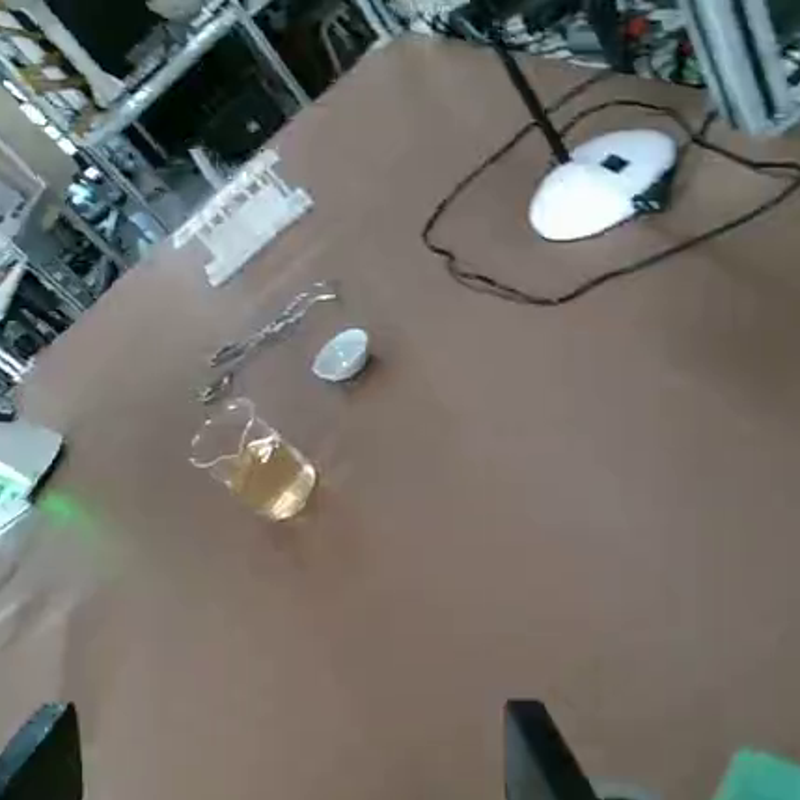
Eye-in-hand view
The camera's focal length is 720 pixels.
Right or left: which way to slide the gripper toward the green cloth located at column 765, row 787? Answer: right
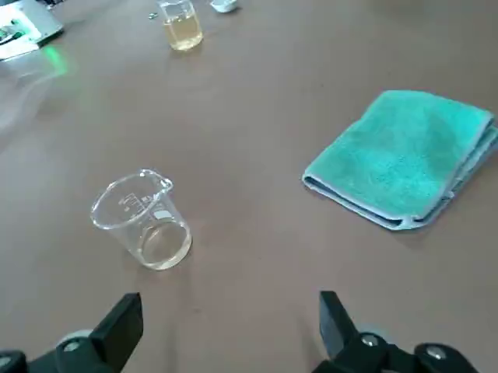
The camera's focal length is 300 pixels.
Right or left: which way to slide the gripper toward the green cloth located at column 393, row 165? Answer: right
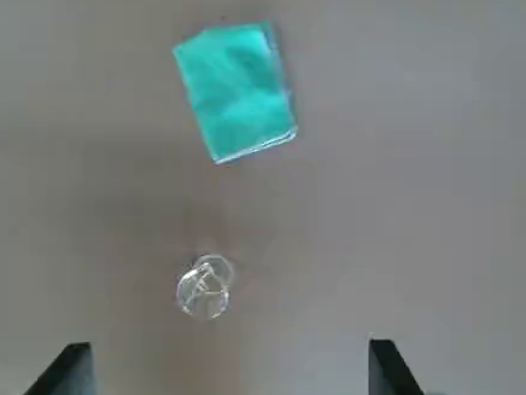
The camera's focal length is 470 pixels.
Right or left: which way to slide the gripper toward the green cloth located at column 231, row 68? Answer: left
